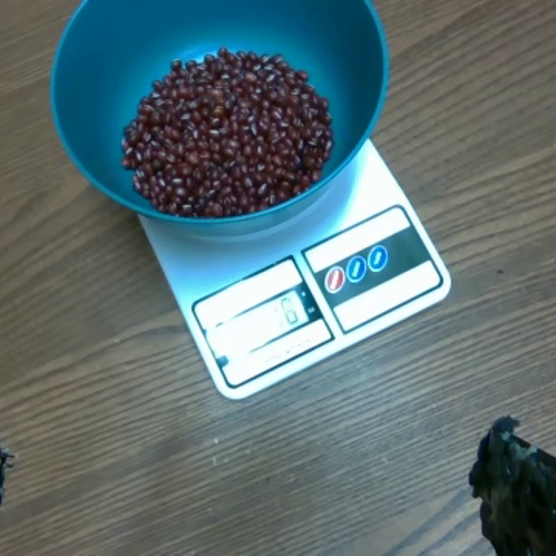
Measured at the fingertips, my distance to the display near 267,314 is 0.201 meters.
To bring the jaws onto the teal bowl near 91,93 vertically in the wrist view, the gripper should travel 0.043 meters up.
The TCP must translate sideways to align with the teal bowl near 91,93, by 0.085 meters left.
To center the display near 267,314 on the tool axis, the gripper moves 0.014 meters right and 0.076 meters down.
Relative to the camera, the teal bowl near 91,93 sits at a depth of 0.276 meters.
